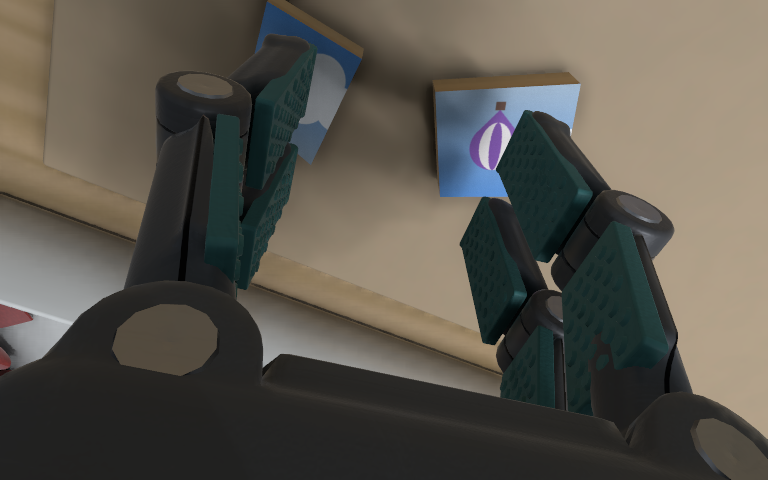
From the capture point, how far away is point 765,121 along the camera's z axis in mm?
187

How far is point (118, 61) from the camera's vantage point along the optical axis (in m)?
0.177

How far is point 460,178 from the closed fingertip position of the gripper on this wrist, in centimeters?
6.6

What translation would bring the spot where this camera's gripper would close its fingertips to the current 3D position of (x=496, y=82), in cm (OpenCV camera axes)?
(3.8, -4.3, 4.2)

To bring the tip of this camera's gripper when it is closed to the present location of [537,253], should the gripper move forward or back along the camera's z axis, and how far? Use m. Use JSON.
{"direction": "back", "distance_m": 0.023}

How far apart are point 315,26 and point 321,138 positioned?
40mm

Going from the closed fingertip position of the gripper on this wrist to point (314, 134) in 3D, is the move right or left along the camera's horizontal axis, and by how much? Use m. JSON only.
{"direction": "left", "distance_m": 0.031}

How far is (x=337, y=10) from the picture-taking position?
165mm

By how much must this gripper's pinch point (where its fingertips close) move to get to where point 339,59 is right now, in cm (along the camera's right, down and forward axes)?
(-1.9, -4.7, 3.2)

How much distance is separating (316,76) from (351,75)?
0.013 m

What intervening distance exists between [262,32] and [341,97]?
1.33 inches

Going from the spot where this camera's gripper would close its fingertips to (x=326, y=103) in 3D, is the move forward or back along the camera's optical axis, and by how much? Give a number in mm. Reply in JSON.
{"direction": "forward", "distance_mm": 41}

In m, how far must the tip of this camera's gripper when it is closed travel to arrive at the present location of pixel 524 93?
0.071

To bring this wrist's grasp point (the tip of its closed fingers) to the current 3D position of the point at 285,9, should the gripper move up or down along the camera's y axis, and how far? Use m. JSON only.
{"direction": "up", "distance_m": 0.061}

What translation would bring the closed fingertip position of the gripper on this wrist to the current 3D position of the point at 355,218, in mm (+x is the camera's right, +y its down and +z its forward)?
(-17, 6, 91)

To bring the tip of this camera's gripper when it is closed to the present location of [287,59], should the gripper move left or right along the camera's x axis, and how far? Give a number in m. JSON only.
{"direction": "left", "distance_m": 0.026}

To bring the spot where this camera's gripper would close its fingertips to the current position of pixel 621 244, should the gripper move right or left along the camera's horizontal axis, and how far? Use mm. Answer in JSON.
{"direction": "right", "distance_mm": 38}

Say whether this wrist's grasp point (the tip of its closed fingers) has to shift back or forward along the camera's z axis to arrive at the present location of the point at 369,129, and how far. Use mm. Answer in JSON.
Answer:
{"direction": "forward", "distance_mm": 64}

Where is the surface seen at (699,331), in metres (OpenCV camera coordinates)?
(0.180, 0.052, 0.261)

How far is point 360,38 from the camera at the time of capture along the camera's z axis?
0.171m
